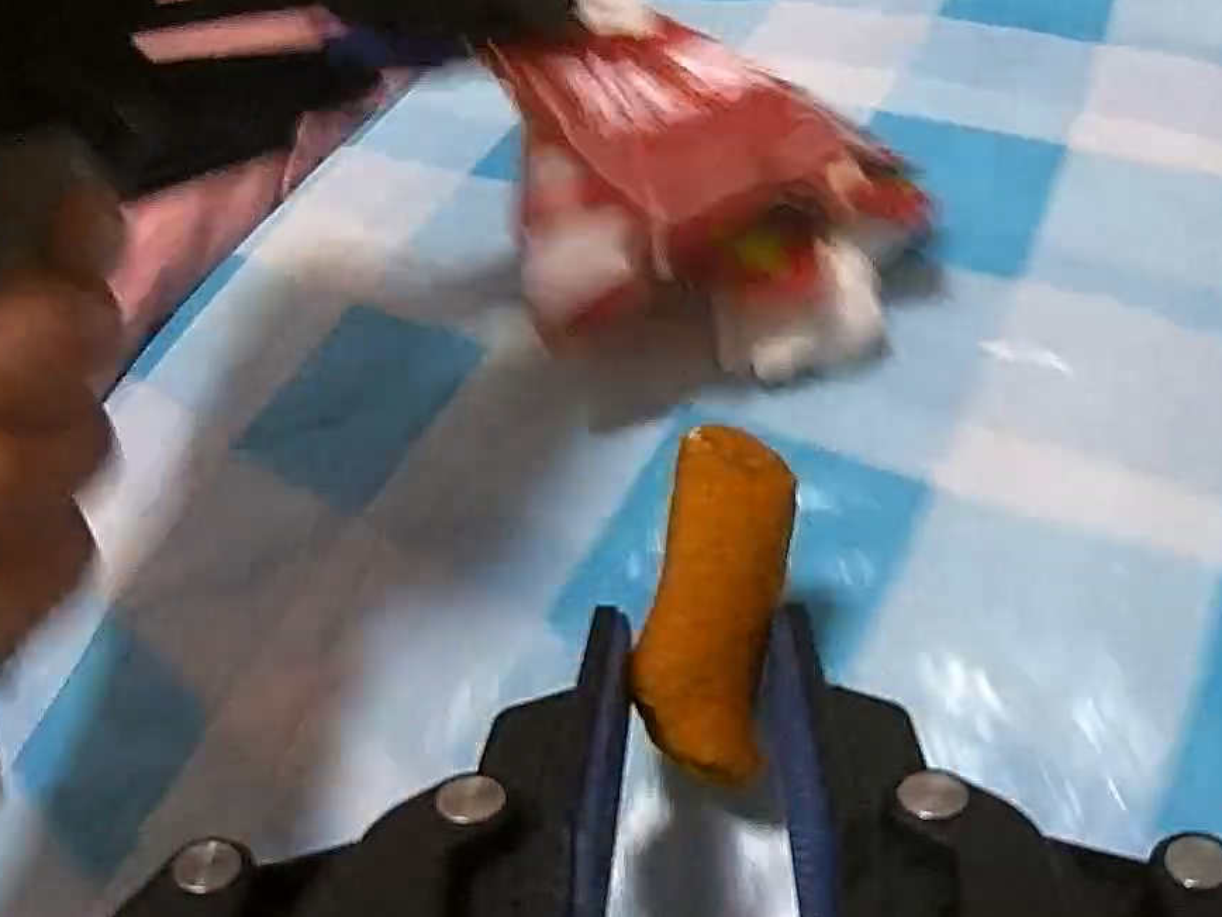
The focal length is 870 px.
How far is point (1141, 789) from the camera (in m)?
0.119
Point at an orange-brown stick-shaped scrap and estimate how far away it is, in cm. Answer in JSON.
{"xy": [697, 659], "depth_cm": 11.2}
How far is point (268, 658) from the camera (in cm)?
17.3
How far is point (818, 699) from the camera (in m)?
0.093
